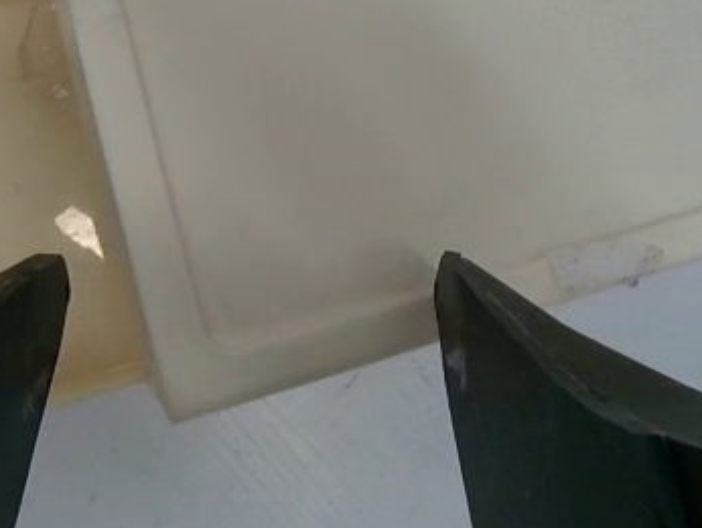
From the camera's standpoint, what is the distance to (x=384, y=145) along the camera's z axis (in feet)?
0.51

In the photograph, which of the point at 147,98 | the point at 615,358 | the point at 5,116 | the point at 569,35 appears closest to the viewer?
the point at 615,358

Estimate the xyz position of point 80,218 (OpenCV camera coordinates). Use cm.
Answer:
(-10.0, -1.7, 28.7)

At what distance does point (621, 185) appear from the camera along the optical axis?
17.2 centimetres

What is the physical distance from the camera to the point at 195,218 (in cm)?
14.4

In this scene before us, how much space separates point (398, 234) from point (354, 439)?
25.8 cm

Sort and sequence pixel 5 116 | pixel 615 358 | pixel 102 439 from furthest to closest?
pixel 102 439 → pixel 5 116 → pixel 615 358

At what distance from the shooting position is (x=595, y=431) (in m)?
0.08

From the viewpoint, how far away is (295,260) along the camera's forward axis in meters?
0.15

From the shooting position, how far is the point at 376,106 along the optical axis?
15.7 cm

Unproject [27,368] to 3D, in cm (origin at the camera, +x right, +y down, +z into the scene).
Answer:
(-5.3, 1.7, 12.8)

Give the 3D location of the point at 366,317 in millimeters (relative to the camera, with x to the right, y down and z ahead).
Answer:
(3, 10, 152)

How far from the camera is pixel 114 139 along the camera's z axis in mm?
139

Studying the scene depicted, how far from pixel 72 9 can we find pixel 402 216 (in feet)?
0.24

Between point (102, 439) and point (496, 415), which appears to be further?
point (102, 439)

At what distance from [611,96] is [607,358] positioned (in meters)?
0.09

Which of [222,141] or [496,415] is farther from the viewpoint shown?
[222,141]

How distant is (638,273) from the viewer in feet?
0.56

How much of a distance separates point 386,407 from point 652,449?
33.8 cm

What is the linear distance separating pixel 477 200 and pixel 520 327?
0.184 feet

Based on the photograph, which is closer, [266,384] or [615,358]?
[615,358]

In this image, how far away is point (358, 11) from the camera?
0.516ft

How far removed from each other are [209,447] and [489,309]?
0.927 feet
